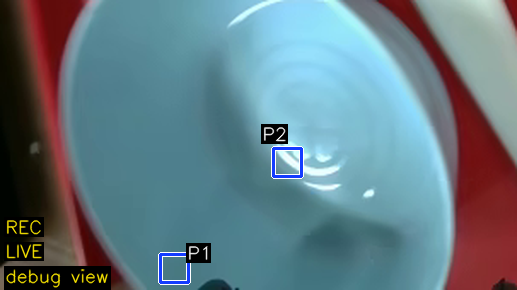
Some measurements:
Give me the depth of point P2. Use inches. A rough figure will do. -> 8
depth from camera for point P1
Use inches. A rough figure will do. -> 8
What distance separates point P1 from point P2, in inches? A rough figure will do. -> 2
